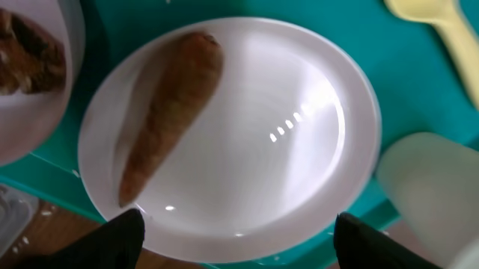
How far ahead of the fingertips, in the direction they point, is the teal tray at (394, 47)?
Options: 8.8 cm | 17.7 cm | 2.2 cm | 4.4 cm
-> 8.8 cm
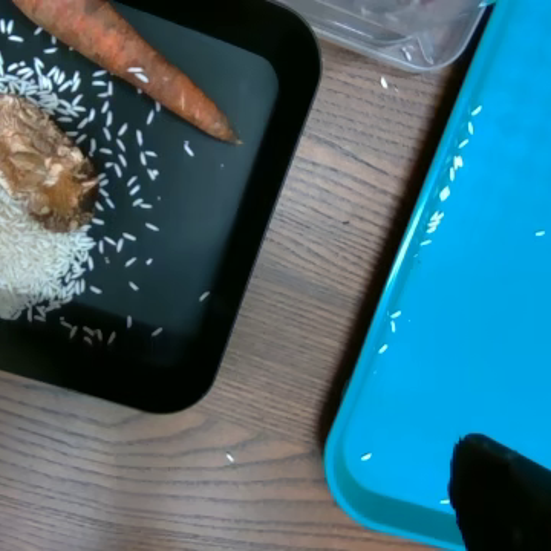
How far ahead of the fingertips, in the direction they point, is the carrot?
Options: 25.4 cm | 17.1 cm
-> 17.1 cm
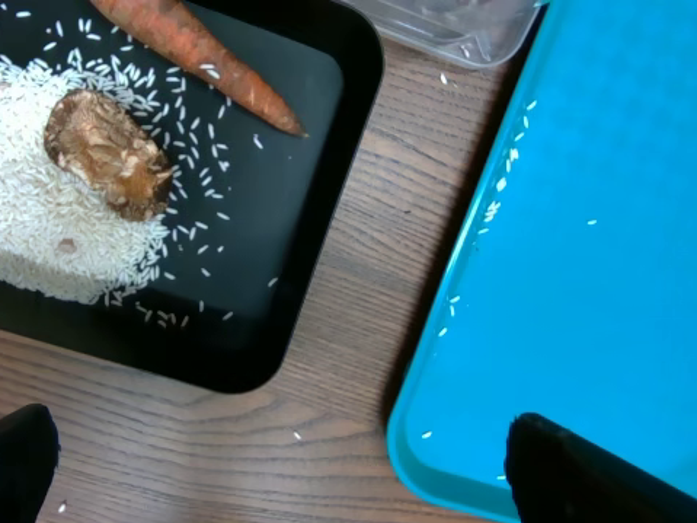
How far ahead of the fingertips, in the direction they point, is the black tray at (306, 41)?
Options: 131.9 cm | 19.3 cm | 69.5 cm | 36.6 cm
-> 19.3 cm
